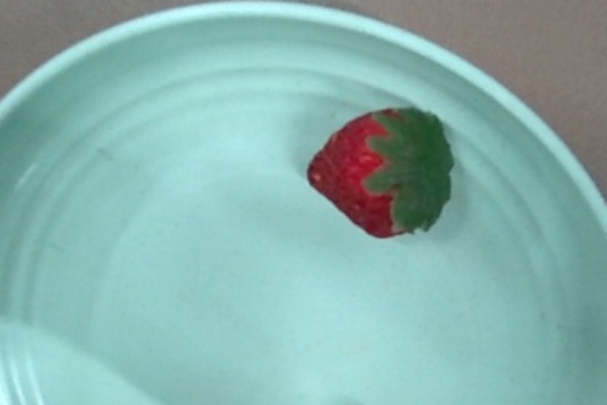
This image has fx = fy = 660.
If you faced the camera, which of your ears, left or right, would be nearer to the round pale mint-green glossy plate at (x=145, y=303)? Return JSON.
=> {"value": "right"}
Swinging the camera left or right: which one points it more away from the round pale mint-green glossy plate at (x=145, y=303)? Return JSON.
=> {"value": "right"}
